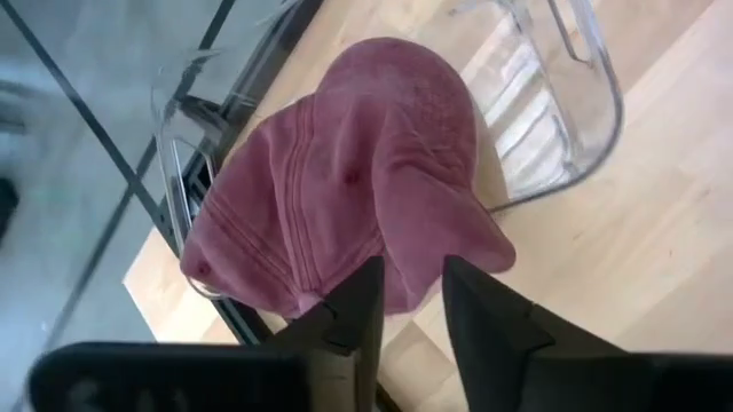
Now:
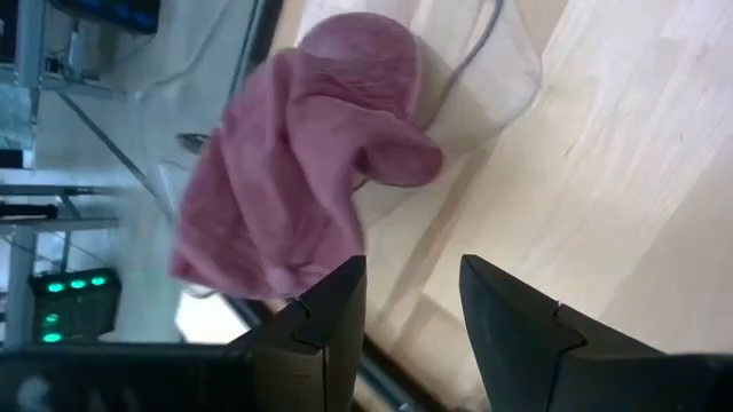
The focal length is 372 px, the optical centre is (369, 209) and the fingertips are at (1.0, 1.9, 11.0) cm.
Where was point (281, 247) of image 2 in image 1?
[316, 276]
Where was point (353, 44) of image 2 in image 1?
[417, 86]
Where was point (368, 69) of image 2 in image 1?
[435, 124]
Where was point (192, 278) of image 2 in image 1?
[207, 280]
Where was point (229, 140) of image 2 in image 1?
[281, 158]
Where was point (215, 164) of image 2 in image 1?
[254, 170]
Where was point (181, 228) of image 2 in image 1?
[202, 228]
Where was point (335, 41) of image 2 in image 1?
[396, 79]
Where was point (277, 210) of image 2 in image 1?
[324, 242]
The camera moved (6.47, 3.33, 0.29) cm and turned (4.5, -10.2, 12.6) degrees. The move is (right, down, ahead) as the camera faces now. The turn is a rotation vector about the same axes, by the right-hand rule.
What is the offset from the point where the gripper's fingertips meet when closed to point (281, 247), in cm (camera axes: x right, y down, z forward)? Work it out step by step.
In image 1: (316, 276)
Lens distortion: small
With the camera's turn undone = (316, 276) rotated by (-4.5, 10.2, -12.6) degrees = (401, 309)
Shift in x = 401 − 281 = 120 px
Pixels from centre = 401 − 369 = 32 px
Depth = (focal length × move right − pixels from centre × move ahead) ÷ shift = (372 × 6.47 − 32 × 0.29) ÷ 120 = (2406.84 − 9.28) ÷ 120 = 2397.56 ÷ 120 = 20.0 cm
Right of the camera = (x − centre x) × depth ÷ focal length = (281 − 369) × 20.0 ÷ 372 = -4.7 cm
Down from the camera = (y − centre y) × depth ÷ focal length = (247 − 209) × 20.0 ÷ 372 = 2.0 cm
Offset = (right, down, depth) − fingertips = (-4.7, 2.0, 20.0) − (1.0, 1.9, 11.0) = (-5.7, 0.1, 9.0) cm
Between the fingers? no
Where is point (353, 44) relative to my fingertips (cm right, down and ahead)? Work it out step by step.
In image 1: (417, 86)
Lens distortion: small
With the camera's turn undone = (417, 86) rotated by (-4.5, 10.2, -12.6) degrees = (458, 99)
Shift in x = 458 − 353 = 105 px
Pixels from centre = 458 − 369 = 89 px
Depth = (focal length × move right − pixels from centre × move ahead) ÷ shift = (372 × 6.47 − 89 × 0.29) ÷ 105 = (2406.84 − 25.81) ÷ 105 = 2381.03 ÷ 105 = 22.7 cm
Right of the camera = (x − centre x) × depth ÷ focal length = (353 − 369) × 22.7 ÷ 372 = -1.0 cm
Down from the camera = (y − centre y) × depth ÷ focal length = (44 − 209) × 22.7 ÷ 372 = -10.1 cm
Offset = (right, down, depth) − fingertips = (-1.0, -10.1, 22.7) − (1.0, 1.9, 11.0) = (-2.0, -12.0, 11.7) cm
Between the fingers? no
